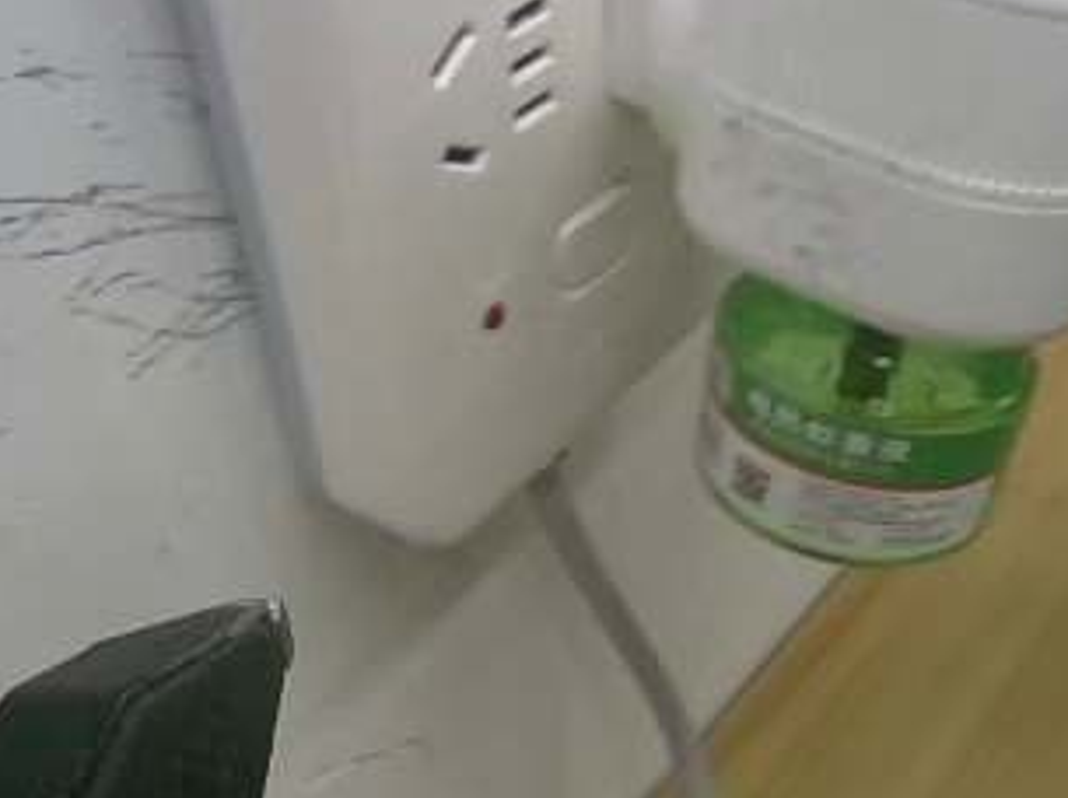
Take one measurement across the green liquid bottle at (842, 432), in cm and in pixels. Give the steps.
Real span ≈ 4.1 cm
Opposite edges: (707, 396), (998, 475)
Span in pixels = sqrt((998 - 707)^2 + (475 - 396)^2) = 302 px
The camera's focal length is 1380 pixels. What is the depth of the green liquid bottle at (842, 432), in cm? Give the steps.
Depth = focal length * real span / span in pixels = 1380 * 4.1 / 302 = 18.7 cm
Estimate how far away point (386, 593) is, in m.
0.23
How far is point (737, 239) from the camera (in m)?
0.16
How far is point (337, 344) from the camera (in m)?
0.17
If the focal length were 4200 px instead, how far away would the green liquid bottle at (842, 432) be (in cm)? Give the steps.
Depth = focal length * real span / span in pixels = 4200 * 4.1 / 302 = 57.0 cm
